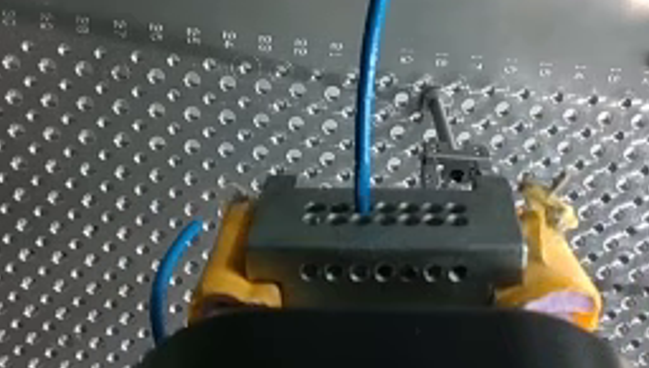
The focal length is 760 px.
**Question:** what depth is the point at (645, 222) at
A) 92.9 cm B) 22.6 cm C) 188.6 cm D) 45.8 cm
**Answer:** D

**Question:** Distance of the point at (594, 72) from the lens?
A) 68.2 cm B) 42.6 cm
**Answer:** B

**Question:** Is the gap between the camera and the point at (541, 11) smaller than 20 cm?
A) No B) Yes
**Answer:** A

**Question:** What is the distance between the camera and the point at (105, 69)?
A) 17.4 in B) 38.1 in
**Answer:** A

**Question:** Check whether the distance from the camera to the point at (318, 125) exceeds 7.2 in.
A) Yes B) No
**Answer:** A

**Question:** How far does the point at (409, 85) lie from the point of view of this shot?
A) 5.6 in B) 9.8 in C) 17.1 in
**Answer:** C

